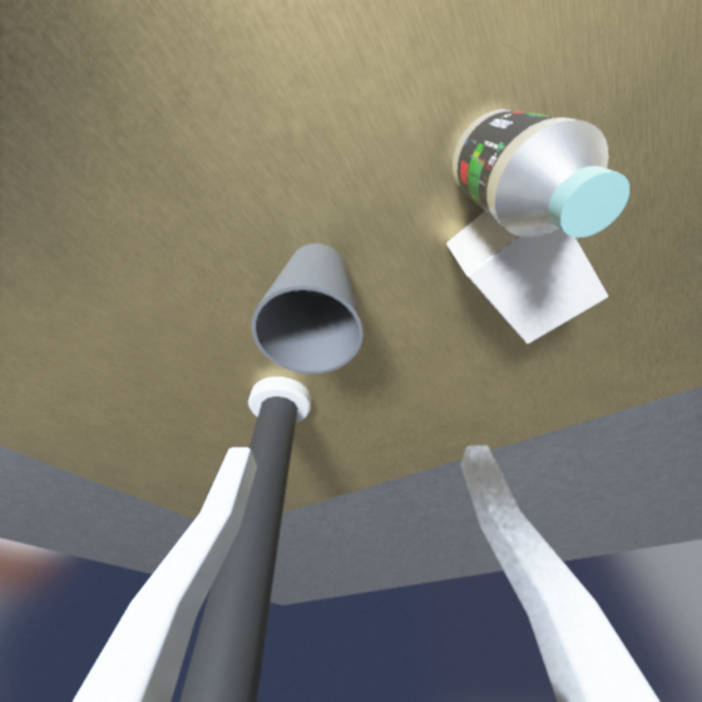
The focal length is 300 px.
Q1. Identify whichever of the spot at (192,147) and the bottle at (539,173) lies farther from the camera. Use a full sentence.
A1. Depth comparison of the spot at (192,147) and the bottle at (539,173): the farther is the spot at (192,147).

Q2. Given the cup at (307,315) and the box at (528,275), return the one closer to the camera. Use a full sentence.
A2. Weighing the cup at (307,315) against the box at (528,275) for camera distance, the nearer is the box.

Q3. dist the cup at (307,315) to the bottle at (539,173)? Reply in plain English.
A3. Straight-line distance, the cup at (307,315) to the bottle at (539,173): 8.7 inches.

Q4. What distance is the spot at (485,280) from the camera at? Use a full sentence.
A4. In camera coordinates, the spot at (485,280) has a depth of 10.1 inches.

